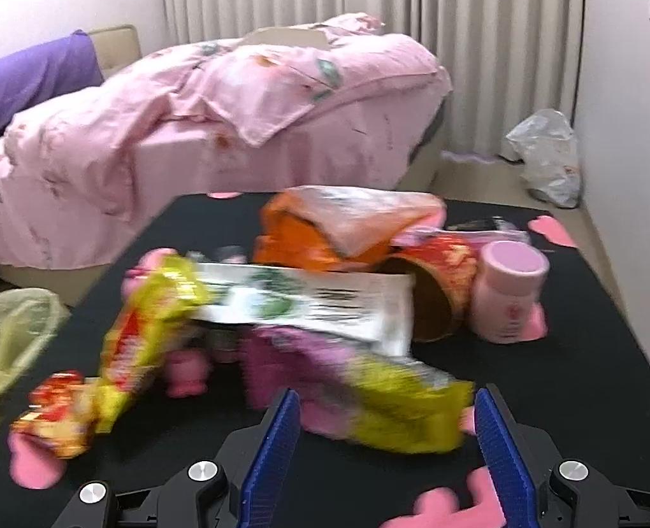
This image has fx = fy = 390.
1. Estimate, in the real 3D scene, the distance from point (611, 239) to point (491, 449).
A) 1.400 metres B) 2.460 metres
A)
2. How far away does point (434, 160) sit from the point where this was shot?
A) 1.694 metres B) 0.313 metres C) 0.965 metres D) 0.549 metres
A)
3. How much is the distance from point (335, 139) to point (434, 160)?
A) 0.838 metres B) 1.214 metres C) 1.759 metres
B)
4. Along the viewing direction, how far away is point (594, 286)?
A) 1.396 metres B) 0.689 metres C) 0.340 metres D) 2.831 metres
C)
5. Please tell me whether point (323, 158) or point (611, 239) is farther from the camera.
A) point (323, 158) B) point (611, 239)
B)
